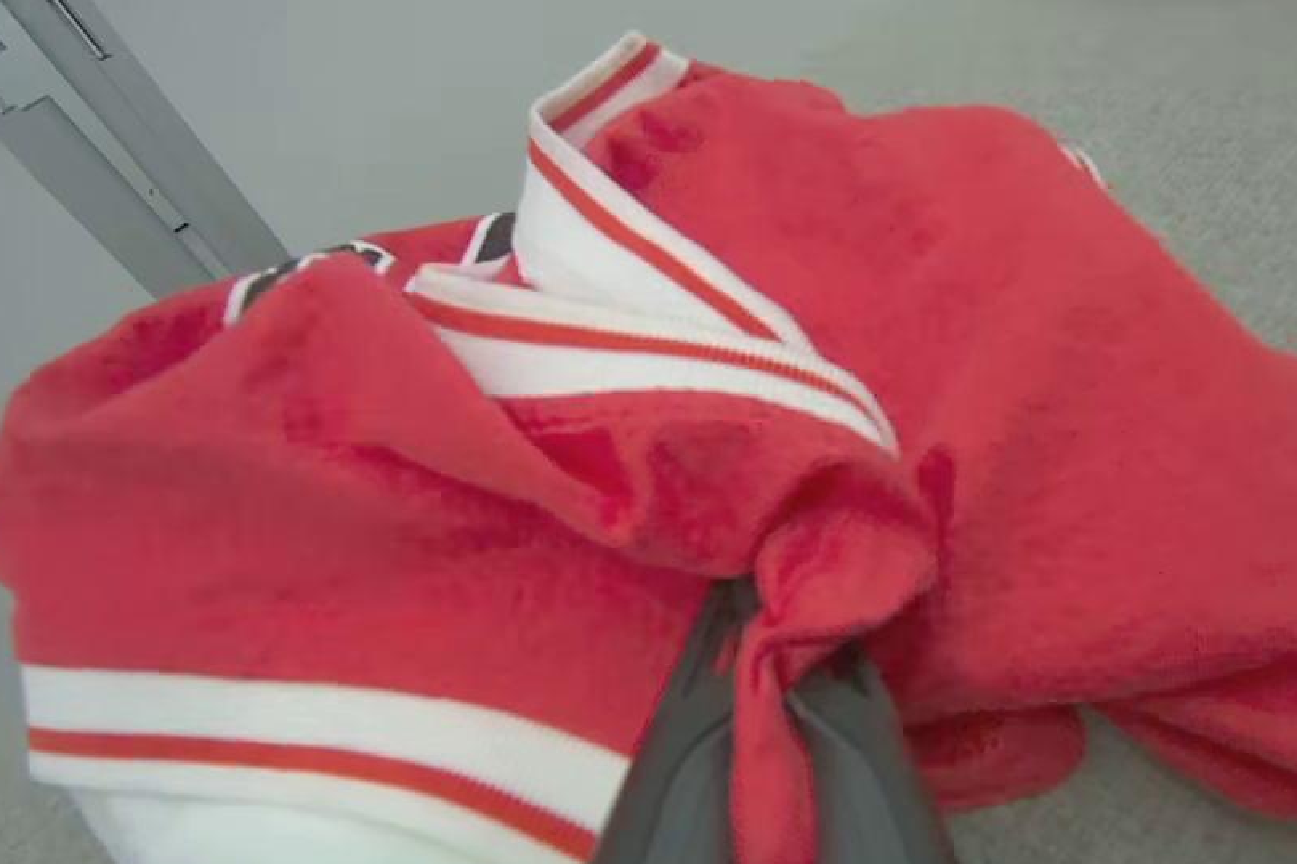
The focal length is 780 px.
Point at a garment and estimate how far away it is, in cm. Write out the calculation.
Position in the image: (339, 595)
Edge pixels: (104, 840), (1238, 323)
Size in pixels = sqrt((1238 - 104)^2 + (840 - 323)^2) = 1246 px
Physical size: about 17.8 cm
Distance from the camera = focal length * physical size / size in pixels = 780 * 17.8 / 1246 = 11.1 cm
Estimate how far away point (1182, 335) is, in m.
0.109
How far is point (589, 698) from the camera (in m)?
0.103
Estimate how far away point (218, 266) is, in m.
0.481
